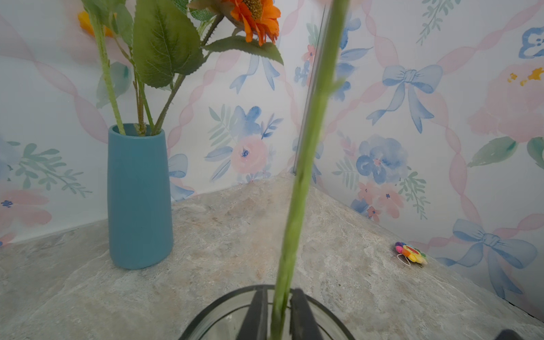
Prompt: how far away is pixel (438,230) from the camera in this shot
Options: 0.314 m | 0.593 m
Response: 0.593 m

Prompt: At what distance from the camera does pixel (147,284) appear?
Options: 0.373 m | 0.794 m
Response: 0.373 m

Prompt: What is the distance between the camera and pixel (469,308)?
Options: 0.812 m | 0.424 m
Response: 0.424 m

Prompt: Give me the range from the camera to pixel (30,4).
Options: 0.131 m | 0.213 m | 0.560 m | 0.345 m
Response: 0.345 m

